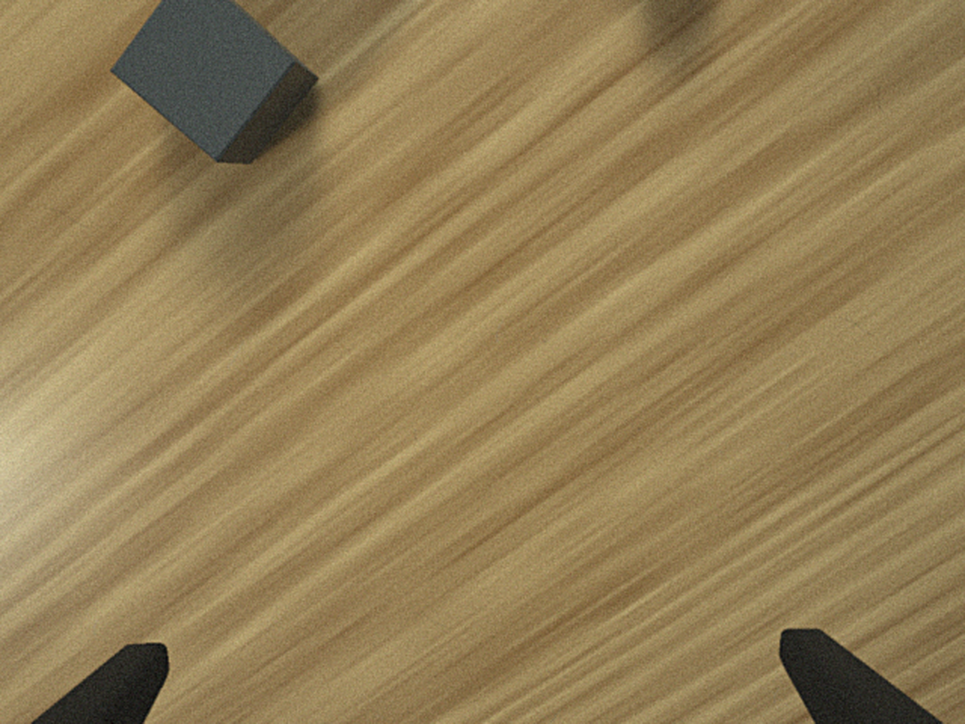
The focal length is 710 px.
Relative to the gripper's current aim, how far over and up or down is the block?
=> 5.6 centimetres to the left, then 8.2 centimetres up.
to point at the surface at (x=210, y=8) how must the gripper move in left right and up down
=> 5.6 centimetres to the left, then 9.5 centimetres up.
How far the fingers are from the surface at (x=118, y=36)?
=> 17.4 centimetres.
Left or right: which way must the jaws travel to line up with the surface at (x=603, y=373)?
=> Right.
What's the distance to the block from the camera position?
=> 15.5 centimetres.
